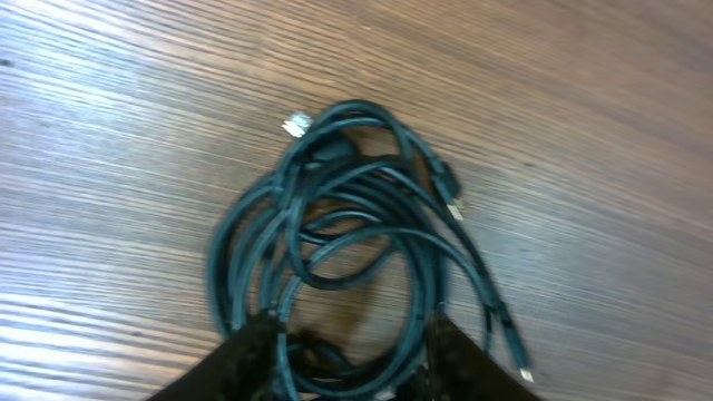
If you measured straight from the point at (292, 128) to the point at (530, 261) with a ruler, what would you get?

0.163 m

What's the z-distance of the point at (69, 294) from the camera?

0.168 m

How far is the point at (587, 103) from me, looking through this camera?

0.217 m

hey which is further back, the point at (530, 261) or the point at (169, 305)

The point at (530, 261)

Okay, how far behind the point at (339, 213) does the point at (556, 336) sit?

0.050 m

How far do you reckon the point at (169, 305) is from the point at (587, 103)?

0.261 m

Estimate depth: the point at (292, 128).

0.180 m

